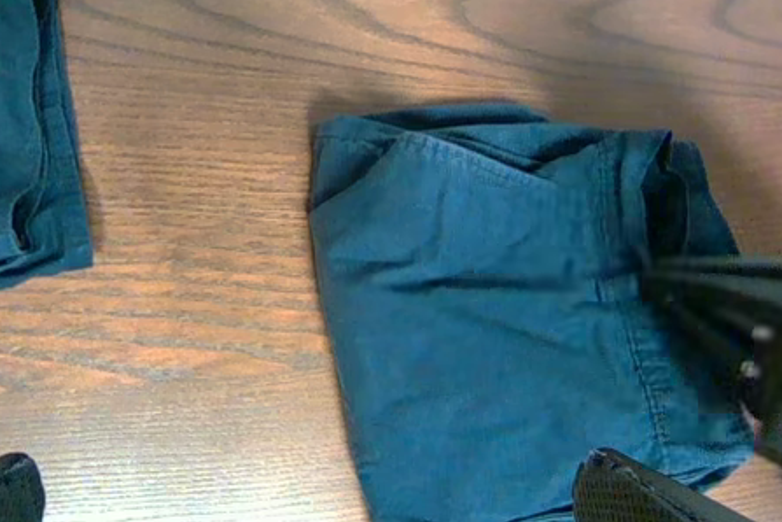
the navy shorts seen at column 499, row 316 side relative to gripper (left/right) = right
the navy shorts seen at column 499, row 316 z-depth (mm) = 327
